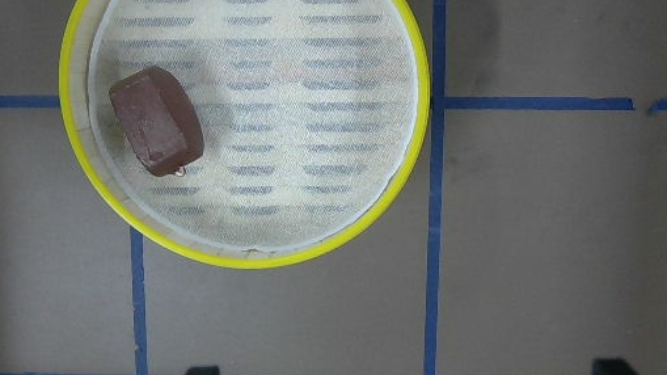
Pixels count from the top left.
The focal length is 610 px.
* **the dark reddish-brown bun at (156, 118) camera depth:** 14 inches
* **the dark reddish-brown bun at (156, 118) grasp width:** 2 inches
